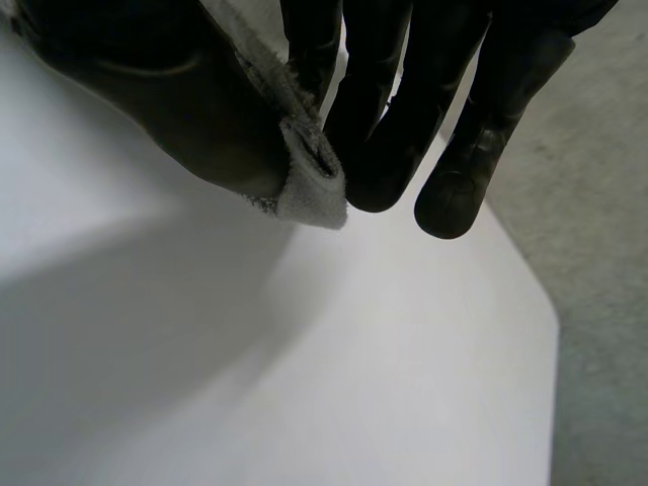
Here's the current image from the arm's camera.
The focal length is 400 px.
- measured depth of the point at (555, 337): 57.3 cm
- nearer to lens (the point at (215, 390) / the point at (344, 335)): the point at (215, 390)
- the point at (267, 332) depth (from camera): 25.8 cm
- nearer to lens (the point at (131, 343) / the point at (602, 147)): the point at (131, 343)
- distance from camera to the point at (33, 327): 17.4 cm
